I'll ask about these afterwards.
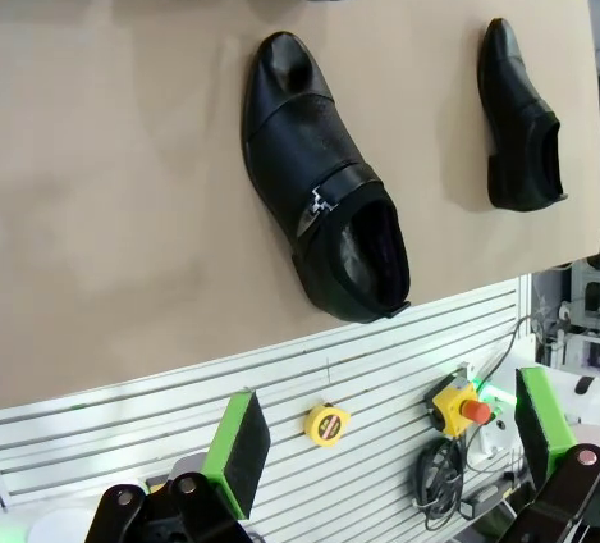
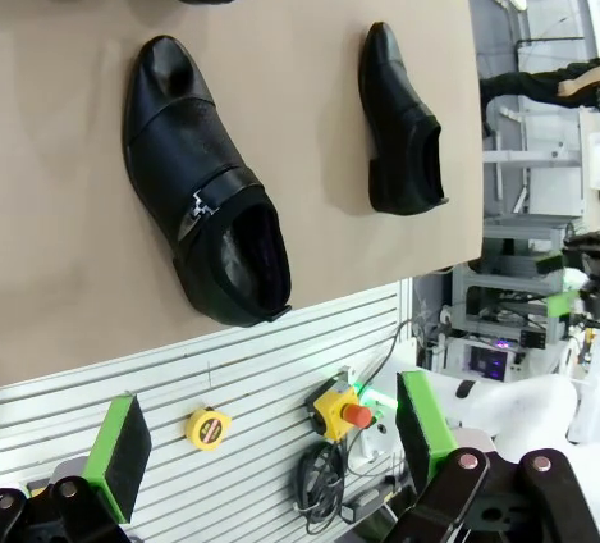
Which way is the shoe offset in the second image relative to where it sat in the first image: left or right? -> Left.
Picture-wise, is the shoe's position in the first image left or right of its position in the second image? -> Right.
